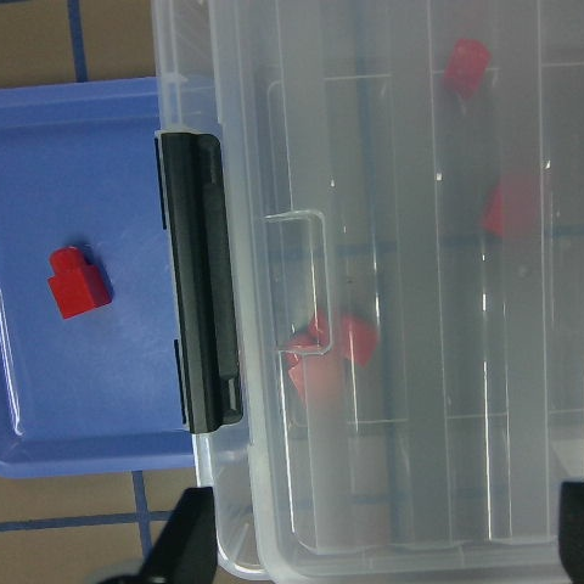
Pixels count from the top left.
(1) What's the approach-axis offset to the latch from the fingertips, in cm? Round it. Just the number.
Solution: 17
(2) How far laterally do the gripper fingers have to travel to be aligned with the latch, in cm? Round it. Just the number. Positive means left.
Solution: +9
